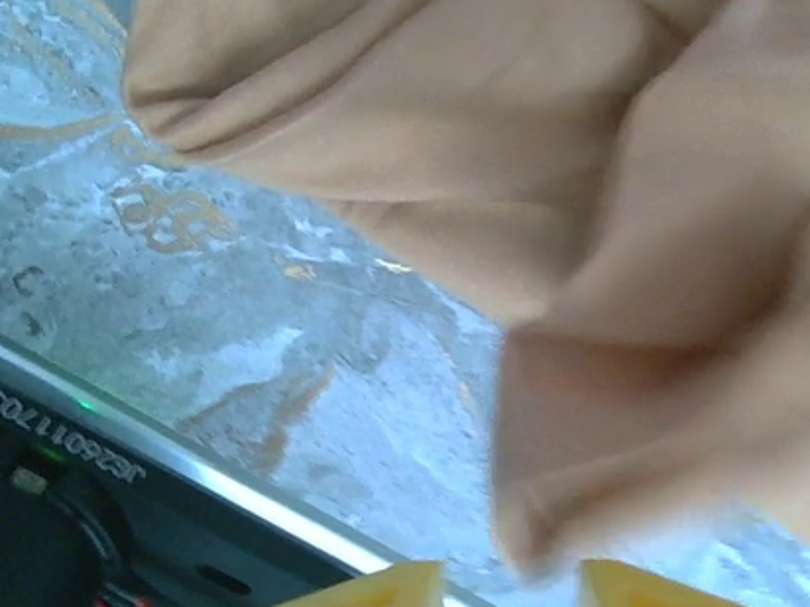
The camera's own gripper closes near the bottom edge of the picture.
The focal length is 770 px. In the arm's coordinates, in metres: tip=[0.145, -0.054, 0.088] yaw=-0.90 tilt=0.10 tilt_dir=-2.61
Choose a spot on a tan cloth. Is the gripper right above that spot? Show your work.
Tan cloth: pixel (722, 114)
Spot straight below the gripper: (514, 282)
Offset right in the image ≈ 0.036 m
Offset up in the image ≈ 0.038 m
Image right, in the arm's axes = (cos(yaw), sin(yaw)) = (cos(-0.90), sin(-0.90)) = (0.622, -0.783)
Image up, in the arm's axes = (-sin(yaw), cos(yaw)) = (0.783, 0.622)
Move = offset right × image right + offset up × image up = 0.036 × (0.622, -0.783) + 0.038 × (0.783, 0.622) = (0.052, -0.005) m
Target = tip + move = (0.145, -0.054) + (0.052, -0.005) = (0.197, -0.059) m
Distance to move = √(0.052² + (-0.005)²) = 0.052 m
Lined up (within 0.02 m)? 0.052 ≥ 0.02, so no
